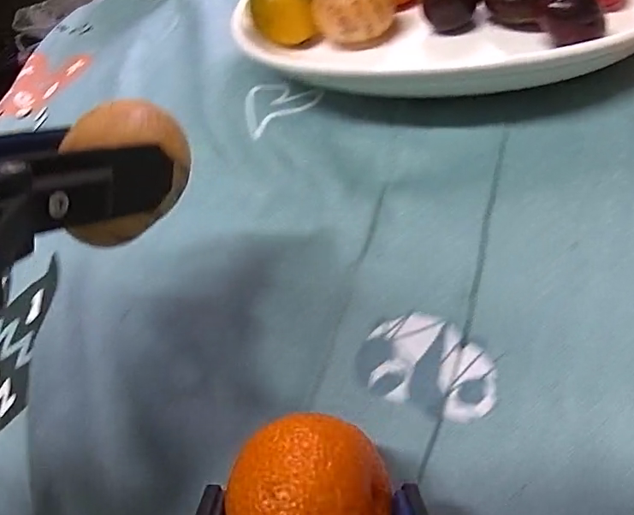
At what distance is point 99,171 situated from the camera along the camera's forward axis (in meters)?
0.115

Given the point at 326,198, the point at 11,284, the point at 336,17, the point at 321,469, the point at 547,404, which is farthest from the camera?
the point at 11,284

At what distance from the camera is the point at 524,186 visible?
18.5 cm

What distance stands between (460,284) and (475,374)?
33mm

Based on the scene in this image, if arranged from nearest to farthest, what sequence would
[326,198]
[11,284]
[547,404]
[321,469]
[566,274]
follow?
[321,469] → [547,404] → [566,274] → [326,198] → [11,284]

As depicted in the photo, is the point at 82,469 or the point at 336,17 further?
the point at 336,17

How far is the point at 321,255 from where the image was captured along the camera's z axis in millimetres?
199

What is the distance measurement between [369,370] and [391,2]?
0.640 ft

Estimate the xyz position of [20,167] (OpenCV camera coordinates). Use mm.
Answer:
(-59, -21, 95)

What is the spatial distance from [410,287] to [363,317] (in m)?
0.019

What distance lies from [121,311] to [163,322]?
2.8 centimetres

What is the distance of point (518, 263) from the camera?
0.168 meters

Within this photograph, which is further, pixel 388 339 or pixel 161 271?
pixel 161 271

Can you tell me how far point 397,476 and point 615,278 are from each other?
95mm

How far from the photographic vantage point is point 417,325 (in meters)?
0.168

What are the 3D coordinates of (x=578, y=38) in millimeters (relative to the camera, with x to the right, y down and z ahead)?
(114, -103, 200)

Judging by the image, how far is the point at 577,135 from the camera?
0.624 feet

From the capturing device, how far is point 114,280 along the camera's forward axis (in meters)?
0.236

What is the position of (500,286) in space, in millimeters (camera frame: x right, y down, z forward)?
(60, 8, 166)

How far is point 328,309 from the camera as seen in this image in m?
0.184

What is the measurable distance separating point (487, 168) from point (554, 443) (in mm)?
108

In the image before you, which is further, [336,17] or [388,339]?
[336,17]

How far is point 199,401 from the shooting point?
17.9 centimetres
